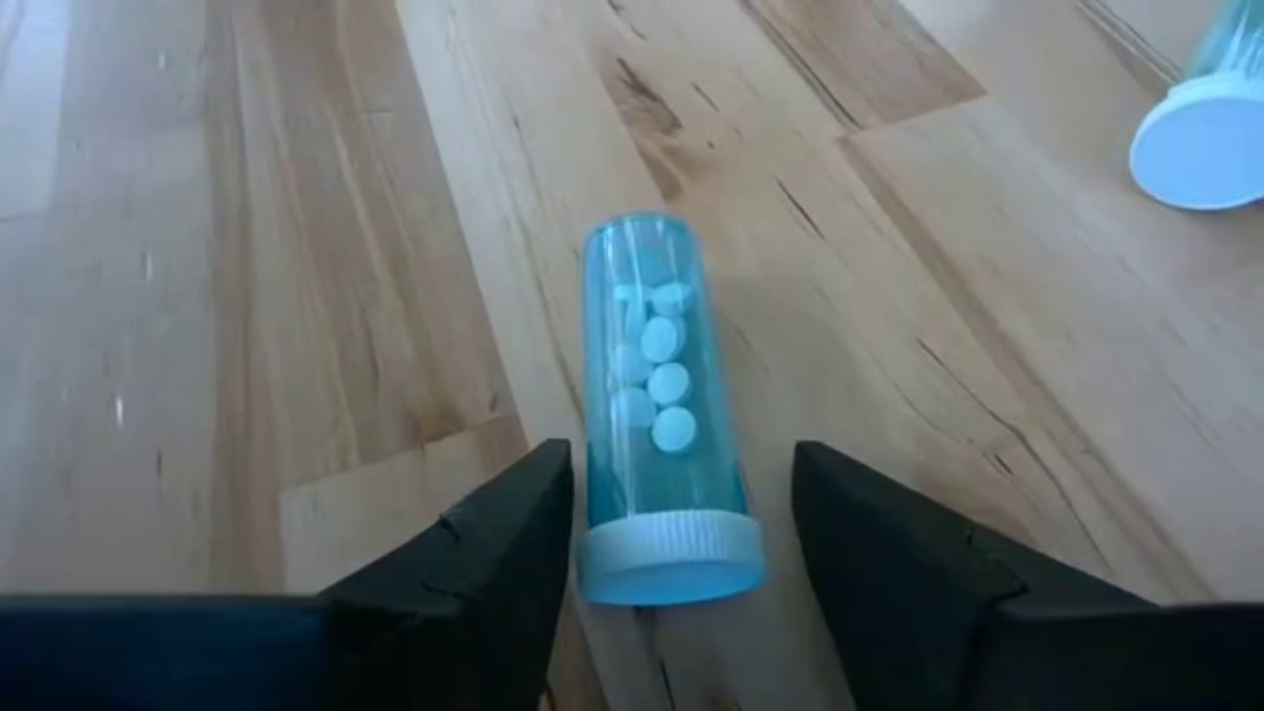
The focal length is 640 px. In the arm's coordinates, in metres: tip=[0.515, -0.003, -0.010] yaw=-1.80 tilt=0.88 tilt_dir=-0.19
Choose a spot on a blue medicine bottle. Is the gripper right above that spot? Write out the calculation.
Blue medicine bottle: pixel (664, 439)
Going straight down, the gripper lands at: (695, 472)
Offset right in the picture ≈ -0.005 m
Offset up in the picture ≈ -0.001 m
Picture right, in the arm's axes = (cos(yaw), sin(yaw)) = (cos(-1.80), sin(-1.80)) = (-0.227, -0.974)
Picture up, in the arm's axes = (-sin(yaw), cos(yaw)) = (0.974, -0.227)
Move = offset right × picture right + offset up × picture up = -0.005 × (-0.227, -0.974) + (-0.001) × (0.974, -0.227) = (0.000, 0.005) m
Goal = tip + move = (0.515, -0.003) + (0.000, 0.005) = (0.515, 0.002) m
Length of the move = √(0.000² + 0.005²) = 0.005 m
Lined up (within 0.02 m)? 0.005 < 0.02, so yes
